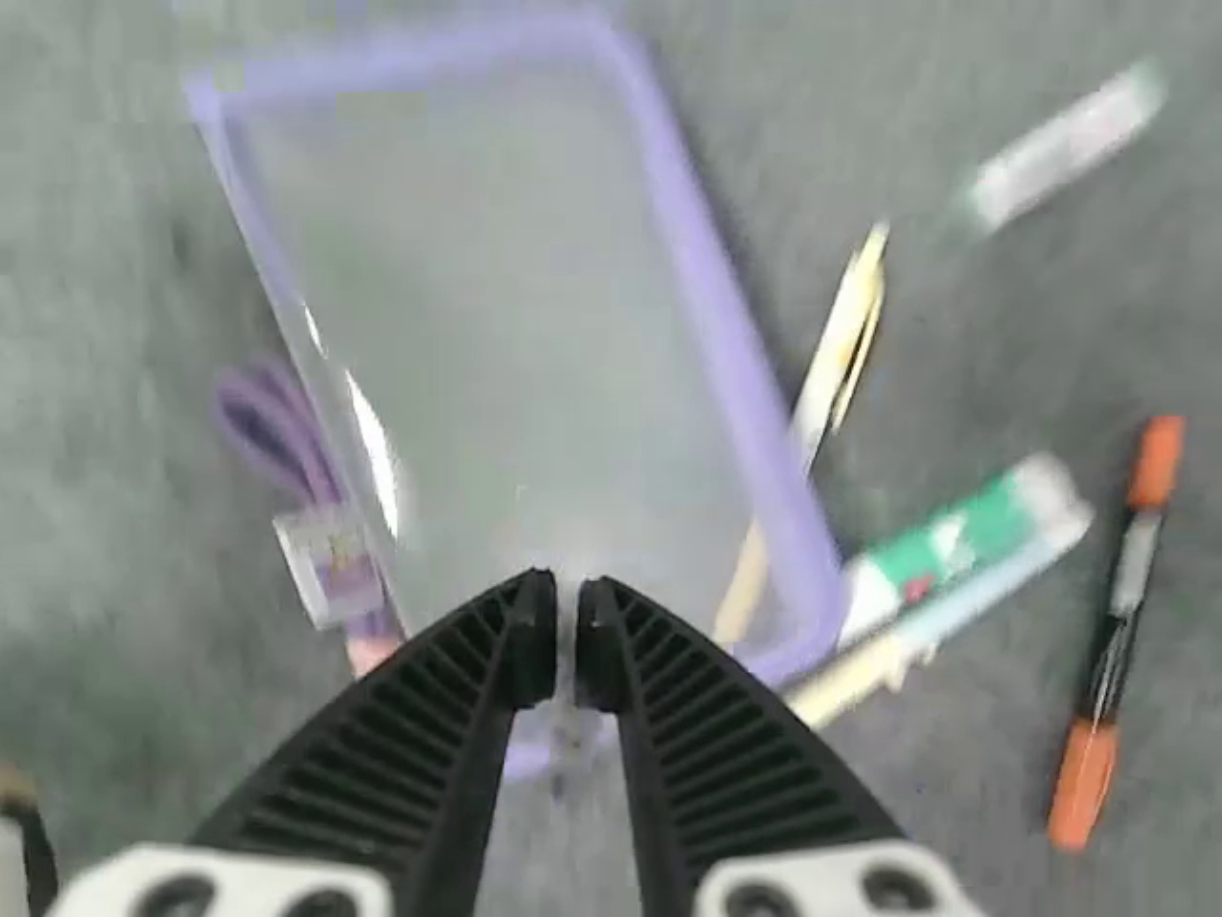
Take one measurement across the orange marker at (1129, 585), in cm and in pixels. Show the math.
Physical span ≈ 14.1 cm
Edges: (1066, 851), (1170, 416)
Span in the image = √((1170 − 1066)² + (851 − 416)²) = 447 px
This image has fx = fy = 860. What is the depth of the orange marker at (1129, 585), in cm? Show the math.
Distance = focal length × physical span / span in the image = 860 × 14.1 / 447 = 27.1 cm
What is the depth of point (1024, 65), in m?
0.27
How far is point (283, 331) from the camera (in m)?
0.26
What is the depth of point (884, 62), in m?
0.27
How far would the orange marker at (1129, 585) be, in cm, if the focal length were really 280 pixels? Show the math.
Distance = focal length × physical span / span in the image = 280 × 14.1 / 447 = 8.8 cm
